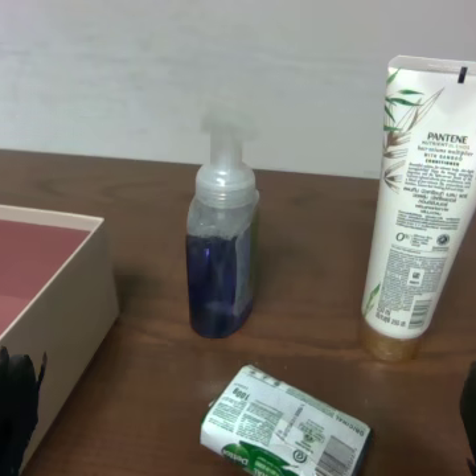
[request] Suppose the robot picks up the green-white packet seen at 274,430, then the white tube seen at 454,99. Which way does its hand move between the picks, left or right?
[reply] right
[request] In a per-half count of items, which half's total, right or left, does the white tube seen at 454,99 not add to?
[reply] left
